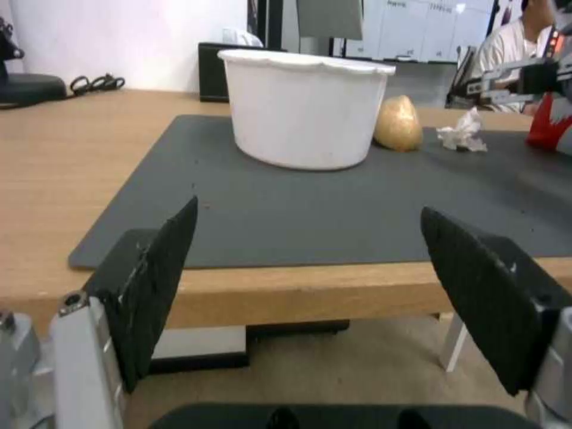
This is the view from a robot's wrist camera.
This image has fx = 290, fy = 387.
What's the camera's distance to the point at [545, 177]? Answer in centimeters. It's roughly 40.0 cm from the lens.
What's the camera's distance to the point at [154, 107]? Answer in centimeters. It's roughly 57.9 cm from the lens.
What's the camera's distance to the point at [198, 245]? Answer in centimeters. It's roughly 22.0 cm from the lens.
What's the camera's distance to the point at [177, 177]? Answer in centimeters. It's roughly 31.0 cm from the lens.
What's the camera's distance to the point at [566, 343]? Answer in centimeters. It's roughly 6.8 cm from the lens.
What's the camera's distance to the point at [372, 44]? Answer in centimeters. It's roughly 274.0 cm from the lens.
